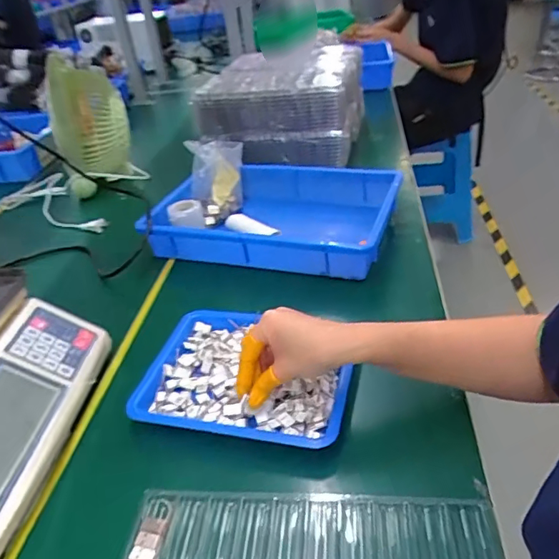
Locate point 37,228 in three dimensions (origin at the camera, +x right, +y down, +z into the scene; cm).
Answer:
(-43.7, -9.2, 91.0)

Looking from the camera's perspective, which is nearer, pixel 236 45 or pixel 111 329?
pixel 111 329

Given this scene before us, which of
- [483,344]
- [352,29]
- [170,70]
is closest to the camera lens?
[483,344]

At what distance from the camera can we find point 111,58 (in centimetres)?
165.8

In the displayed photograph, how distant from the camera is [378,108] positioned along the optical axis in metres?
1.383

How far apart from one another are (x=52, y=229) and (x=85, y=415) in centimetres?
49.3

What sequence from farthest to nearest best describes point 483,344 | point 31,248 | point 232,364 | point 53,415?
point 31,248
point 232,364
point 53,415
point 483,344

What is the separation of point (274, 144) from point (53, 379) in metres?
0.631

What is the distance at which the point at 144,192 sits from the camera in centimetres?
110.8

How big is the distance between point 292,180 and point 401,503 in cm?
59.3

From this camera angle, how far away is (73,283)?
2.742 feet

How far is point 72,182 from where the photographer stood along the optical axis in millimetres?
998

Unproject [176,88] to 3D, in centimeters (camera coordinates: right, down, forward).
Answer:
(-35.7, -66.5, 175.0)

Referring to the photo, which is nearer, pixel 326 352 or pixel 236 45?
pixel 326 352

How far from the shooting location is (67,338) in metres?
0.571

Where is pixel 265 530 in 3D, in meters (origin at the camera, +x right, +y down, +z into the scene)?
(-0.011, 0.206, 0.414)

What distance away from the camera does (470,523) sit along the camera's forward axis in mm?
396

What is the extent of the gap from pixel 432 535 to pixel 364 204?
21.80 inches

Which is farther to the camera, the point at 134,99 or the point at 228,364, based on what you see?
the point at 134,99

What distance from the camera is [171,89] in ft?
5.719

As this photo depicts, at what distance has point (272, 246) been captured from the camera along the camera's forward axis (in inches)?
27.22

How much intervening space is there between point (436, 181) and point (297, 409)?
1.889 m

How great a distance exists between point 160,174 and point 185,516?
926 millimetres
